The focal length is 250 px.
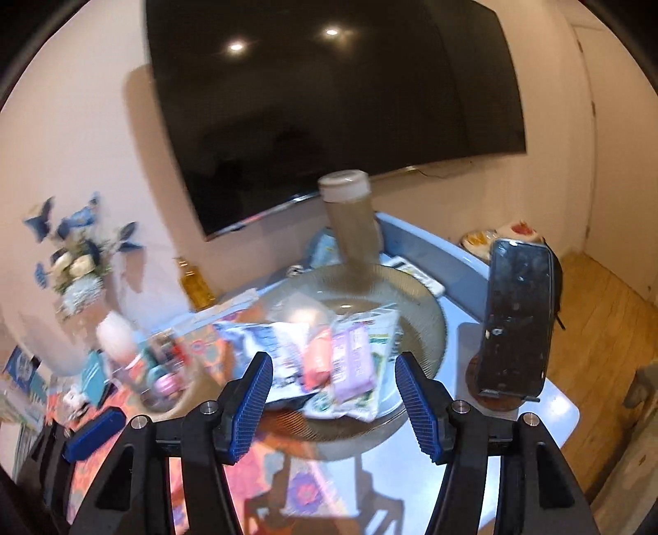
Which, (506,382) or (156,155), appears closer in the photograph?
(506,382)

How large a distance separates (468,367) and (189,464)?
0.32 meters

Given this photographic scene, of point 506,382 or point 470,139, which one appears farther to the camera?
point 470,139

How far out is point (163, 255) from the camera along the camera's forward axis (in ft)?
1.50

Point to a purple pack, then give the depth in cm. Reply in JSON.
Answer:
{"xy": [352, 356], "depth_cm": 25.9}

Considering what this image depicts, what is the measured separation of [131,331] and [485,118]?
39.67 inches

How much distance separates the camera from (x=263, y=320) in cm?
35.4

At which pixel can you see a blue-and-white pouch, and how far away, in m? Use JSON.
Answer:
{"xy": [263, 341], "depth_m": 0.287}

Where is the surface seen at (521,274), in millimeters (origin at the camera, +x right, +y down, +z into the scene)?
(206, -18, 219)

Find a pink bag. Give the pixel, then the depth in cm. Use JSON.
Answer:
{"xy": [319, 356], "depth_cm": 27.7}

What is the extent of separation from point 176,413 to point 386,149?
52.8 centimetres

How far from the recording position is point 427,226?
0.70 meters

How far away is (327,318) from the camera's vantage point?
351 mm

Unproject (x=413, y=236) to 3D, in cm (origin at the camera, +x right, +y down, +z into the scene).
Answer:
(14.6, -9.7, 42.8)

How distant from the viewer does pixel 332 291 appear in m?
0.40

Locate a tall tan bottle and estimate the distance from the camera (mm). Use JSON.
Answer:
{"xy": [354, 222], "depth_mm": 368}

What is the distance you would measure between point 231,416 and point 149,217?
516 mm

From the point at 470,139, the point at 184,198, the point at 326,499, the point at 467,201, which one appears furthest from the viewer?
the point at 467,201

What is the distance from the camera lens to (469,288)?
0.34 metres

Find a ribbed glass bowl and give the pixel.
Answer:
(428, 312)

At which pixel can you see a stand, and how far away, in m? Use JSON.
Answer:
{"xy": [506, 405], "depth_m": 0.222}

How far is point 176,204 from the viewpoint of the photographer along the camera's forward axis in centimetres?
42.3

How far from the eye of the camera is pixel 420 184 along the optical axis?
0.61 metres
